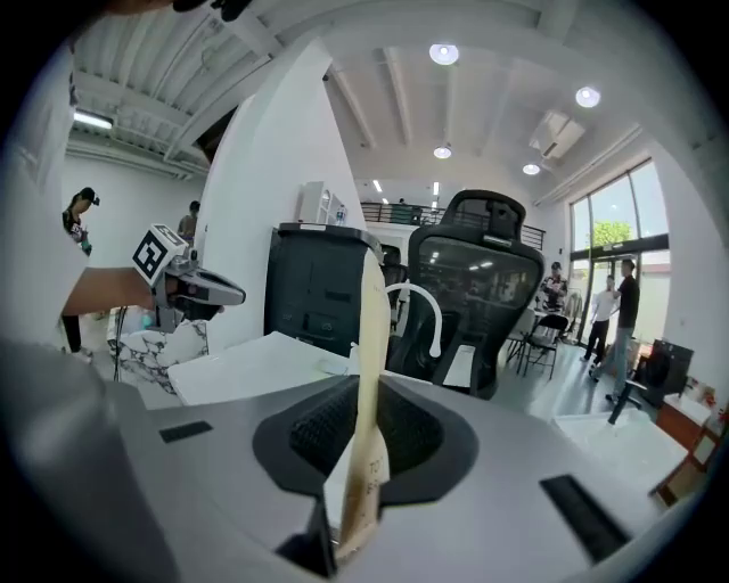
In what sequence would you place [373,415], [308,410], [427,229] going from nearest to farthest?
[308,410], [373,415], [427,229]

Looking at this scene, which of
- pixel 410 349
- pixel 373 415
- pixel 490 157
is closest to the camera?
pixel 373 415

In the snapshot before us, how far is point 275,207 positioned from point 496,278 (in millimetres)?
1002

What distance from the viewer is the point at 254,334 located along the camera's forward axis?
0.784 metres

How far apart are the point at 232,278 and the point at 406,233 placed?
236.84 inches

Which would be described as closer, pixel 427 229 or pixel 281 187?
pixel 427 229

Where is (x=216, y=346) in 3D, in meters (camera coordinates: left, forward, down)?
(0.665, 0.593, 0.241)

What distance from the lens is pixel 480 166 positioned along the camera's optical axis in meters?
4.282

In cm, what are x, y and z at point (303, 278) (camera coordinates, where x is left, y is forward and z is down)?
(32.1, 82.2, -6.8)

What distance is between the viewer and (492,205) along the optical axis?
0.452 metres

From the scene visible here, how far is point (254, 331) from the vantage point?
30.75 inches

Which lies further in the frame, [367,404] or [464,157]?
[464,157]

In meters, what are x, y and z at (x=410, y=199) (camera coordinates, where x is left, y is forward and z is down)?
(-1.547, 5.701, -3.356)

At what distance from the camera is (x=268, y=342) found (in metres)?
0.640

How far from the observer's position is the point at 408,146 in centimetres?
460.6

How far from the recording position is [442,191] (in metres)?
5.222

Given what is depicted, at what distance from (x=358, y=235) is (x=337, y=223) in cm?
56.8

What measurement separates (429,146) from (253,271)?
21.187 feet

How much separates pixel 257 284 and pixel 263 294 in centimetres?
6.9

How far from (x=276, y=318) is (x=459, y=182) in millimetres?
6467

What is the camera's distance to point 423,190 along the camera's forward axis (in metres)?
5.421

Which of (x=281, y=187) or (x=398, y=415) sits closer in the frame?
(x=398, y=415)

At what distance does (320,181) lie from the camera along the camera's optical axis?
191.9 cm
